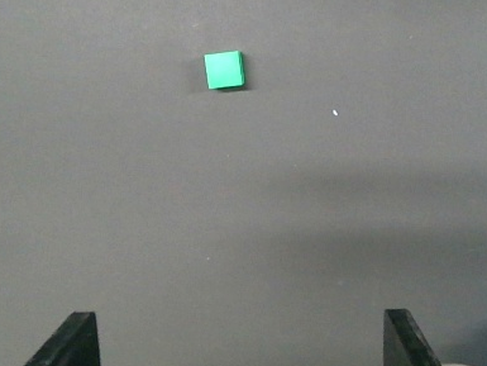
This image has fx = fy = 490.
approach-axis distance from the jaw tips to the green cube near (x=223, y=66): 35.8 cm.
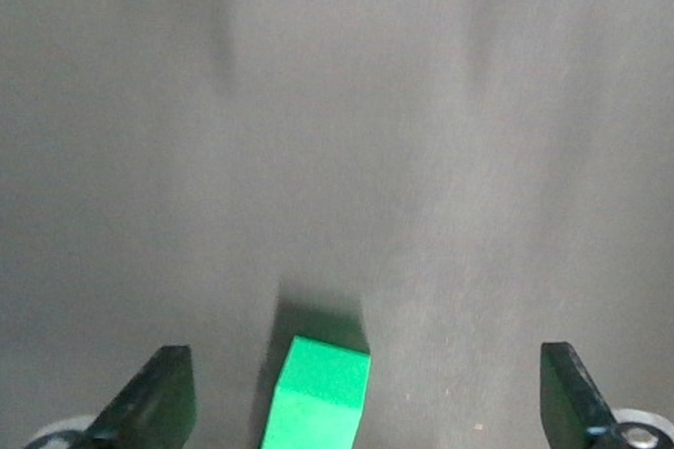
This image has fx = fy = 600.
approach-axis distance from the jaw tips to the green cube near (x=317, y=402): 6.4 cm.
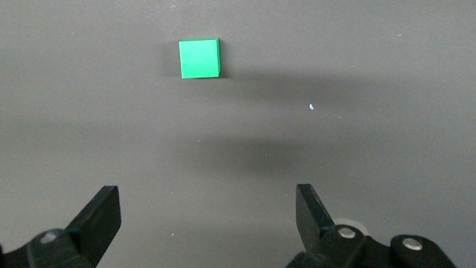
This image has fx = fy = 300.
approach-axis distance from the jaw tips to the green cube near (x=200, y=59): 12.8 cm.
